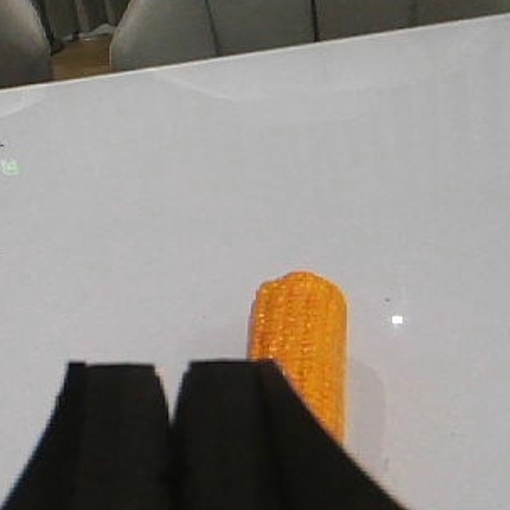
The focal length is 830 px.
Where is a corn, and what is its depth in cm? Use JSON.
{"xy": [297, 310], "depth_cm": 38.5}
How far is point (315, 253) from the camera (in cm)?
50.0
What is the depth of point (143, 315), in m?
0.476
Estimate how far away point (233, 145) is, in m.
0.673
